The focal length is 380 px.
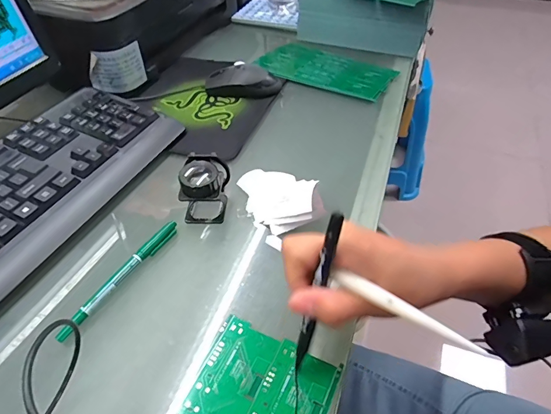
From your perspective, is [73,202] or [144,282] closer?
[144,282]

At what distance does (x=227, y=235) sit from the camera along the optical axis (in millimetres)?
388

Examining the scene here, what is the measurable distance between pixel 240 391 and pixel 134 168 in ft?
0.953

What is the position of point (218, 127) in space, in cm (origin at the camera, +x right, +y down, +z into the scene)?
(-7.8, -10.8, 52.5)

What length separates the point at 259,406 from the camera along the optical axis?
272mm

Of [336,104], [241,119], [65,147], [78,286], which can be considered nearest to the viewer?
[78,286]

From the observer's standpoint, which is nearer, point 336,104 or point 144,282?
point 144,282

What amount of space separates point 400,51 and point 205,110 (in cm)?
36.7

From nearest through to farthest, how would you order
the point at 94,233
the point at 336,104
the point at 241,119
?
the point at 94,233, the point at 241,119, the point at 336,104

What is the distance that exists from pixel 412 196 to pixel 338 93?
1.006m

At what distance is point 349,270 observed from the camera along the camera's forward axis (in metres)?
0.246

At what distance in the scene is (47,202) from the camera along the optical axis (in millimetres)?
389

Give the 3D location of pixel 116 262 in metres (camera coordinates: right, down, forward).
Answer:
(-0.152, 0.053, 0.368)

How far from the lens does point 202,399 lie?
0.276 m

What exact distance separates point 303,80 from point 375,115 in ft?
0.422

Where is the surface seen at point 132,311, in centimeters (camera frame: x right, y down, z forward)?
(-12.4, 9.0, 33.1)

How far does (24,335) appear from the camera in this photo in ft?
1.033

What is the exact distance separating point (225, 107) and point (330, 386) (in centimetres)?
40.9

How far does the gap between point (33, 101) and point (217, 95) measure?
0.931 feet

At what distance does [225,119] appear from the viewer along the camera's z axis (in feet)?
1.761

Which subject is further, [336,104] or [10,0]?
[336,104]

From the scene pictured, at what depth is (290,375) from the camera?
28.5 cm

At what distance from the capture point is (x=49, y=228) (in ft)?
1.262
